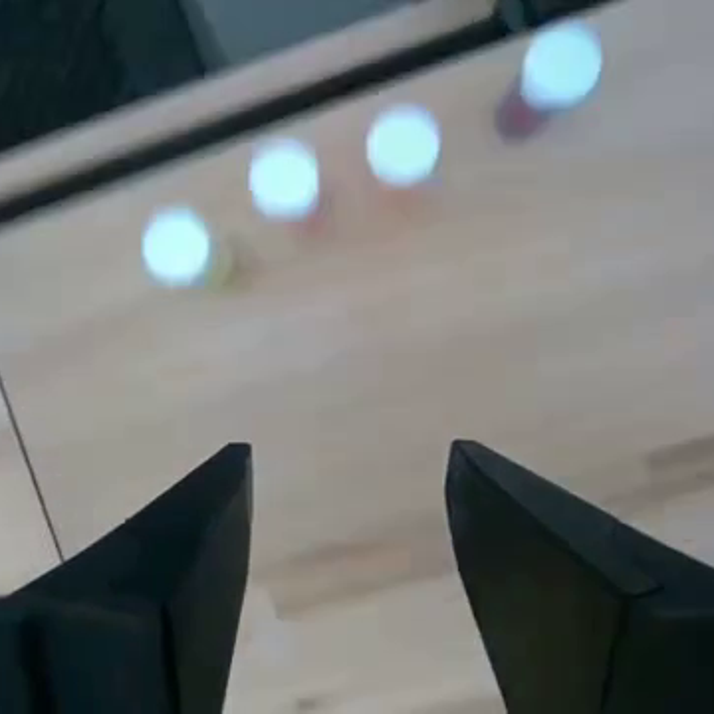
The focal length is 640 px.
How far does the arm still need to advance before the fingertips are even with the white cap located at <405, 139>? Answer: About 15 centimetres.
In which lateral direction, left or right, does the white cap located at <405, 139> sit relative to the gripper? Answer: Right, as far as I can tell.
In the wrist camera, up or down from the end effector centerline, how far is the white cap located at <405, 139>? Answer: Just 5 centimetres up.
